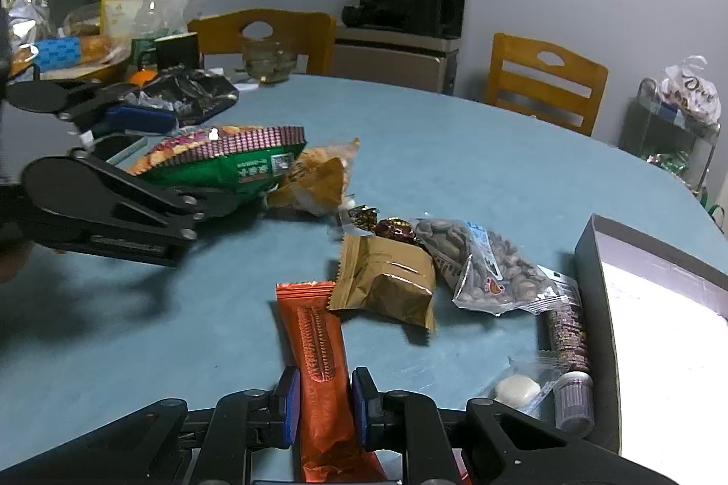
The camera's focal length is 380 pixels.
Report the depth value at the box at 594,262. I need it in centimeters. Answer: Around 20.3 cm.
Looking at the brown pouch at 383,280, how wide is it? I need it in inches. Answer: About 2.2 in, judging by the image.
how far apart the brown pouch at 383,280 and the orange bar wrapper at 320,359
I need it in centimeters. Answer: It's about 7.0 cm.
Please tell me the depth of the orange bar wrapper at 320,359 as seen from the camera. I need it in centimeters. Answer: Roughly 15.0 cm from the viewpoint.
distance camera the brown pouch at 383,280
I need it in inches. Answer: It's roughly 8.0 in from the lens.
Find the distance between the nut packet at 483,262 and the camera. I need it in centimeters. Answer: 21.1 cm from the camera.
